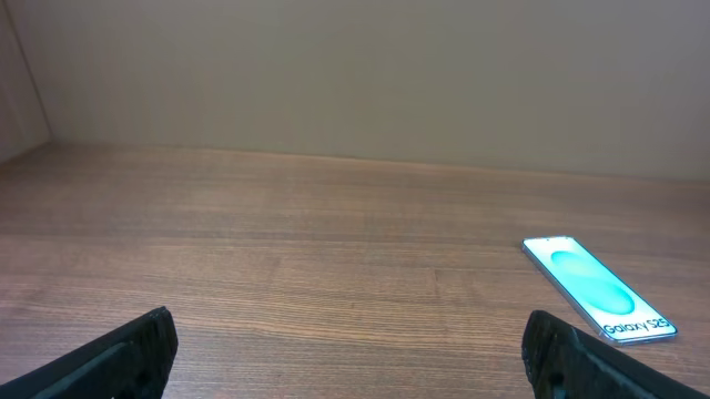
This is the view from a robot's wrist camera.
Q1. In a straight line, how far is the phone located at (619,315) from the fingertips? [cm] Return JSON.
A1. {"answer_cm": 34.3}

